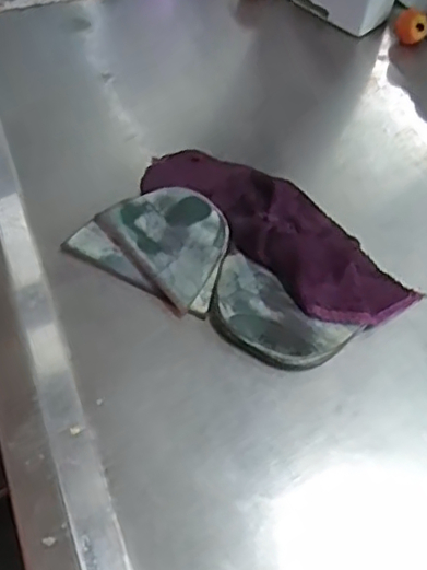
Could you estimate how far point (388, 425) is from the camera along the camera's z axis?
369 millimetres

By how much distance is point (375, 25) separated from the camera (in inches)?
22.39

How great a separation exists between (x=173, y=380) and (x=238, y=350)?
4.1 cm

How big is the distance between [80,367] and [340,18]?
383 millimetres

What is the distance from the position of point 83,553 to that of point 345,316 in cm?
18.7

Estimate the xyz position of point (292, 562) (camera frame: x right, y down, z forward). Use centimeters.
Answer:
(3.6, 12.6, 32.4)

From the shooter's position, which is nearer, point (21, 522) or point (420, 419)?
point (21, 522)

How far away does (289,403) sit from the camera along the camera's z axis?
369 mm

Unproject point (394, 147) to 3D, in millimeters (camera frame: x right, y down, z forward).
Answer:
(132, -101, 489)

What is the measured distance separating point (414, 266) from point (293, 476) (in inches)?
6.29

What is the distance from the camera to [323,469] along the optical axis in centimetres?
35.1

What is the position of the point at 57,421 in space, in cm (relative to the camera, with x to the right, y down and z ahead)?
(-7.9, 6.8, 34.8)

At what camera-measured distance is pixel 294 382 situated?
37.6cm

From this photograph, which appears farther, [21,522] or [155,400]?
[155,400]

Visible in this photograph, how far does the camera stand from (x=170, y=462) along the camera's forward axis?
1.144 feet

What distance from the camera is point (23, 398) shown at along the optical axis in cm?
34.9

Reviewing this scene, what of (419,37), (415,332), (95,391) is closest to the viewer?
(95,391)

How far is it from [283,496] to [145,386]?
89 millimetres

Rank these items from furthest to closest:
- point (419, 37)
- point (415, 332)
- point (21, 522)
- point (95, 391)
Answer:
point (419, 37) → point (415, 332) → point (95, 391) → point (21, 522)

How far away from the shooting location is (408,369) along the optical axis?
1.275 ft

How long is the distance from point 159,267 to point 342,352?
0.377ft

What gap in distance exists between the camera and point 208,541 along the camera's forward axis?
328 mm

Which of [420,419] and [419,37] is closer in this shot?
[420,419]
